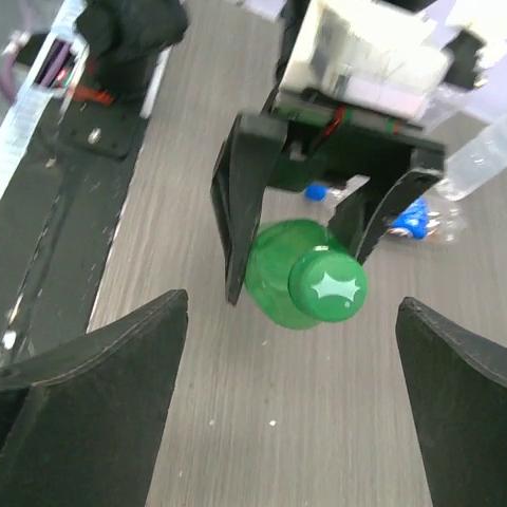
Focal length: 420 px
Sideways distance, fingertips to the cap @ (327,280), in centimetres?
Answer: 1.5 cm right, more or less.
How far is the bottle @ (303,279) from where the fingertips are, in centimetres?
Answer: 2.2 cm, roughly.
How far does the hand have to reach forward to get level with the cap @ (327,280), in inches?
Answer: I'd say 0.7 in.
